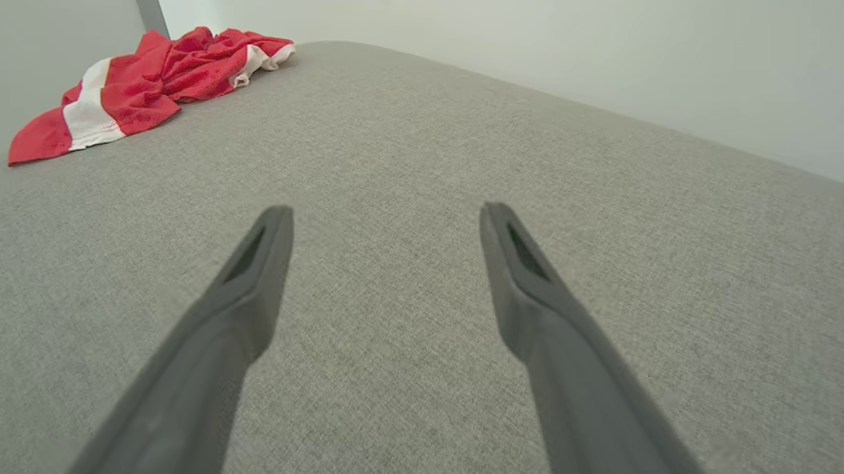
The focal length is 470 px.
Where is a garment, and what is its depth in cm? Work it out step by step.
Pixel: (195, 67)
Opposite edges: (10, 144), (253, 32)
Size in pixels = √((253 - 10)² + (144 - 32)²) = 268 px
Real size ≈ 24.3 cm
Depth = focal length × real size / size in pixels = 470 × 24.3 / 268 = 42.6 cm
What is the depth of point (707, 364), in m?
0.186
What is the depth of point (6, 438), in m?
0.200
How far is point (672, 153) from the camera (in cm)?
31.8
